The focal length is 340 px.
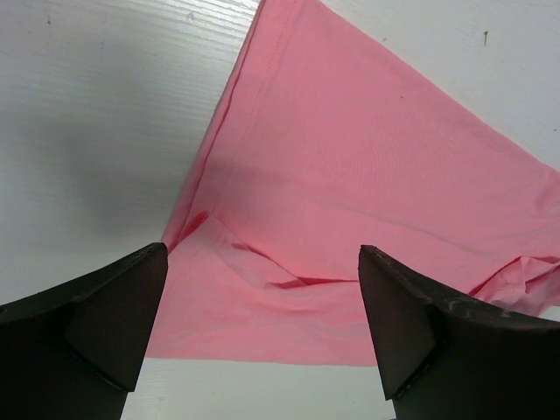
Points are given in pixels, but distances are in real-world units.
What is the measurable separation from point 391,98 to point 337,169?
2.59 inches

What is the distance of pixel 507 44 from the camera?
10.46 inches

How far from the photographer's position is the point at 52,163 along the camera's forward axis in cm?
20.3

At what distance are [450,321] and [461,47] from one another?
0.256 meters

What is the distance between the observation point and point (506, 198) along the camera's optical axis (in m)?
0.364

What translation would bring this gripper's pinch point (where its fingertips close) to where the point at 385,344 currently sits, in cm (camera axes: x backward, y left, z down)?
(3.6, -4.2, 2.7)

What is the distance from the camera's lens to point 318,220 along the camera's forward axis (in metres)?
0.293

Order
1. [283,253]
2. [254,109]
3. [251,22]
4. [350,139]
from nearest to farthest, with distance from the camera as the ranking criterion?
[251,22], [254,109], [350,139], [283,253]

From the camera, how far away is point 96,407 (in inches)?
3.69

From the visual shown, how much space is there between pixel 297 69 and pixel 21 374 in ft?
0.690

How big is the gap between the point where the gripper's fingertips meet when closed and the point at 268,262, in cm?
15.1

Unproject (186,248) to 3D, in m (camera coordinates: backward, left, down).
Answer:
(-0.265, 0.067, 0.027)

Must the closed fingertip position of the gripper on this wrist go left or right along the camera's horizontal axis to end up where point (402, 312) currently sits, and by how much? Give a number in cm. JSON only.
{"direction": "right", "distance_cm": 4.2}

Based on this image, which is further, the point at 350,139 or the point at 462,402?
the point at 350,139

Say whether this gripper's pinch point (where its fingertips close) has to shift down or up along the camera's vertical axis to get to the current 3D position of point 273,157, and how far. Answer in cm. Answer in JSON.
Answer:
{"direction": "up", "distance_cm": 5.7}

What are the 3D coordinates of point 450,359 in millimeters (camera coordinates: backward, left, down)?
(-72, -37, 31)

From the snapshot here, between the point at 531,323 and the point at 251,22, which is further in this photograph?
the point at 251,22

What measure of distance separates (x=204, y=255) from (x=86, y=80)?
0.145m

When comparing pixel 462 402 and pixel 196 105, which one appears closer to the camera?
pixel 462 402

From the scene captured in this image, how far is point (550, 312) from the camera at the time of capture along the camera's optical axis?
0.550m

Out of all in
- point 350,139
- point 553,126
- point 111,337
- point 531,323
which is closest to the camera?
point 531,323

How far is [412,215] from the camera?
0.329 metres

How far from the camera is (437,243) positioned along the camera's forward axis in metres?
0.364

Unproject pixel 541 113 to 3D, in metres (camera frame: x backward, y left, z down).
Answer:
(-0.317, -0.250, -0.093)

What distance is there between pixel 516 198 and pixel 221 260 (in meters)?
0.324

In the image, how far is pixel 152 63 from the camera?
19.4cm

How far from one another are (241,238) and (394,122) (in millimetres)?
152
